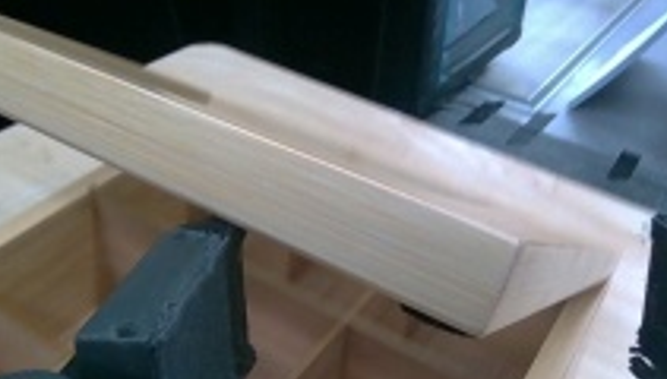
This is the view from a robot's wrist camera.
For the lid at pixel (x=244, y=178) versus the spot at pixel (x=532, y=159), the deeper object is the spot at pixel (x=532, y=159).
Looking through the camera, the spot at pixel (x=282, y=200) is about three inches away.
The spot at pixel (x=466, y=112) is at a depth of seventy-one inches.
